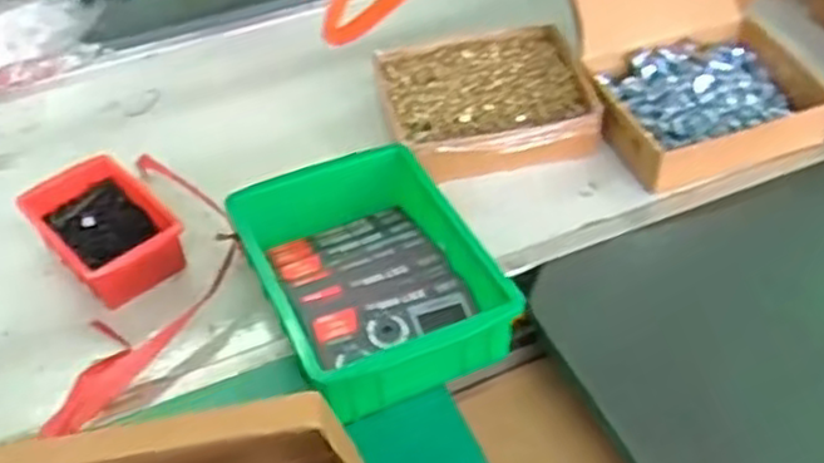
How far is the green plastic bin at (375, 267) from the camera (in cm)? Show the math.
Edge pixels: (322, 161), (436, 388)
Real size ≈ 22.2 cm
Size in pixels = √((436 − 322)² + (388 − 161)²) = 254 px
Focal length ≈ 830 px
Depth = focal length × real size ÷ size in pixels = 830 × 22.2 ÷ 254 = 72.5 cm
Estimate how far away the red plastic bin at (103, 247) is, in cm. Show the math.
Edge pixels: (60, 172), (160, 284)
Real size ≈ 14.2 cm
Size in pixels = √((160 − 60)² + (284 − 172)²) = 150 px
Depth = focal length × real size ÷ size in pixels = 830 × 14.2 ÷ 150 = 78.6 cm
